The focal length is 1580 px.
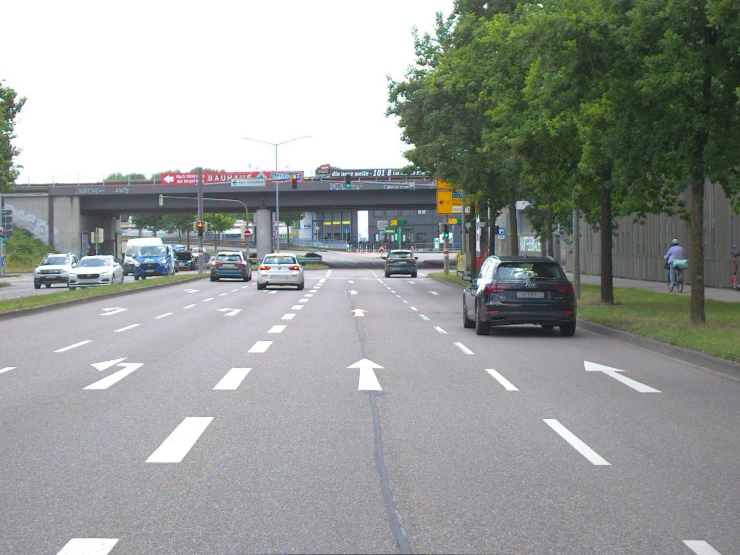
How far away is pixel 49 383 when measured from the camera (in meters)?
17.4

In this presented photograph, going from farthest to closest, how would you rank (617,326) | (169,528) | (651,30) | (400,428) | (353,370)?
(617,326)
(651,30)
(353,370)
(400,428)
(169,528)

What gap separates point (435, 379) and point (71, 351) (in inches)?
266

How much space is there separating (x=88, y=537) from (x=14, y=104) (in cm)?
7173

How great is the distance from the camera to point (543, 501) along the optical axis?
32.2 feet

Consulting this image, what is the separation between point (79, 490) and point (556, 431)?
4921 mm

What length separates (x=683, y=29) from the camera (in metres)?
26.4

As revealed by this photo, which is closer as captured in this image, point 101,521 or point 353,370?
point 101,521

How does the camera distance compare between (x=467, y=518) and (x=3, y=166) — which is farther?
(x=3, y=166)

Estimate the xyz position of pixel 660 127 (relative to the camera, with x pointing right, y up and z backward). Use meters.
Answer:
(5.30, 2.73, -28.96)

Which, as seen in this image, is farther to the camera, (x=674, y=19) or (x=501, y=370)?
(x=674, y=19)

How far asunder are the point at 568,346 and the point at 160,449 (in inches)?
551

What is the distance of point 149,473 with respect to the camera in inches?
422

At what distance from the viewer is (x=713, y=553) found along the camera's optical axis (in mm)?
8063

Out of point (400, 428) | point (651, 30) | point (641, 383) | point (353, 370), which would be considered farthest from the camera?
point (651, 30)

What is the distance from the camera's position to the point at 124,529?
8637mm

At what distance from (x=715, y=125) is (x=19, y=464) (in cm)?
1875

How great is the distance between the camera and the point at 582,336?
2755 centimetres

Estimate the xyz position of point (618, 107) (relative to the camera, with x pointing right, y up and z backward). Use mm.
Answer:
(4919, 3340, -31421)

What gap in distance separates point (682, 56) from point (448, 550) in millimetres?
19304

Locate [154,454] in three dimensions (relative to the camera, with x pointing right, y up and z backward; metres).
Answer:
(-1.57, -1.28, -11.51)

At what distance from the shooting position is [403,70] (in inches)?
2321

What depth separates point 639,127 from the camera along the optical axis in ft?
94.2
